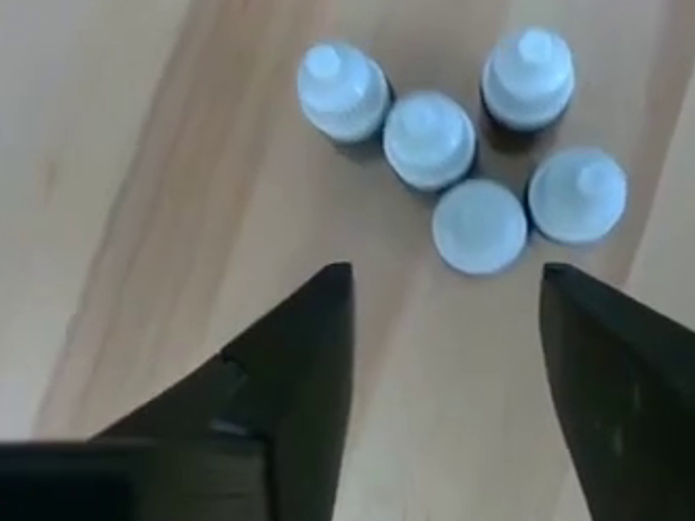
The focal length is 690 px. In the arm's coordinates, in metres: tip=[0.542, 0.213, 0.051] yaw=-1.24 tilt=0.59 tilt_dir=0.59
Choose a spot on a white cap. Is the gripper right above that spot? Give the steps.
White cap: at (480, 211)
Where the gripper would land: (476, 311)
Offset right in the image ≈ 0.003 m
Offset up in the image ≈ 0.017 m
Image right, in the arm's axes = (cos(yaw), sin(yaw)) = (cos(-1.24), sin(-1.24)) = (0.325, -0.946)
Image up, in the arm's axes = (-sin(yaw), cos(yaw)) = (0.946, 0.325)
Move = offset right × image right + offset up × image up = 0.003 × (0.325, -0.946) + 0.017 × (0.946, 0.325) = (0.017, 0.003) m
New position = tip + move = (0.542, 0.213) + (0.017, 0.003) = (0.559, 0.216) m
Length of the move = √(0.017² + 0.003²) = 0.017 m
Lined up (within 0.02 m)? 0.017 < 0.02, so yes
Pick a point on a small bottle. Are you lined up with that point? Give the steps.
Small bottle: at (429, 127)
Where the gripper would land: (476, 311)
Offset right in the image ≈ -0.006 m
Offset up in the image ≈ 0.032 m
Image right, in the arm's axes = (cos(yaw), sin(yaw)) = (cos(-1.24), sin(-1.24)) = (0.325, -0.946)
Image up, in the arm's axes = (-sin(yaw), cos(yaw)) = (0.946, 0.325)
Move = offset right × image right + offset up × image up = -0.006 × (0.325, -0.946) + 0.032 × (0.946, 0.325) = (0.028, 0.016) m
New position = tip + move = (0.542, 0.213) + (0.028, 0.016) = (0.570, 0.229) m
Length of the move = √(0.028² + 0.016²) = 0.032 m
Lined up (within 0.02 m)? 0.032 ≥ 0.02, so no
